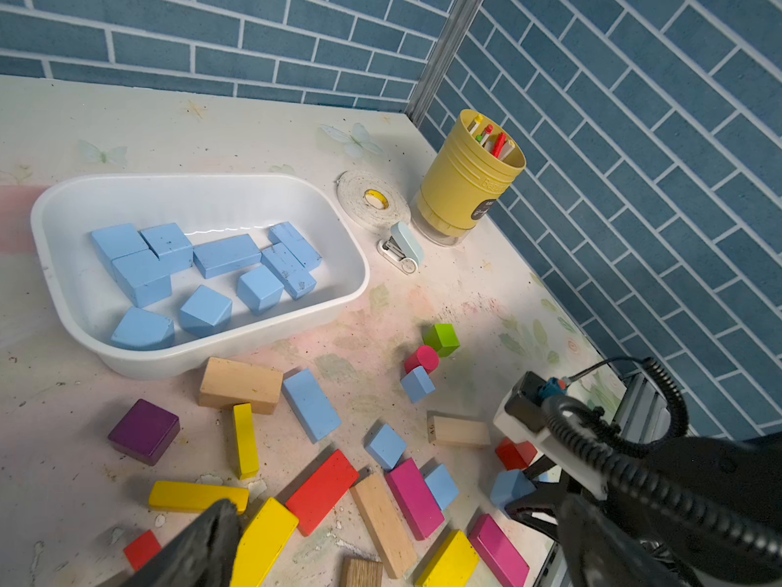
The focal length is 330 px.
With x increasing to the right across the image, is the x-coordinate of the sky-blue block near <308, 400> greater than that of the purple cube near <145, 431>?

Yes

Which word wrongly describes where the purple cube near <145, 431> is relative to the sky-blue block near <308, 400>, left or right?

Right

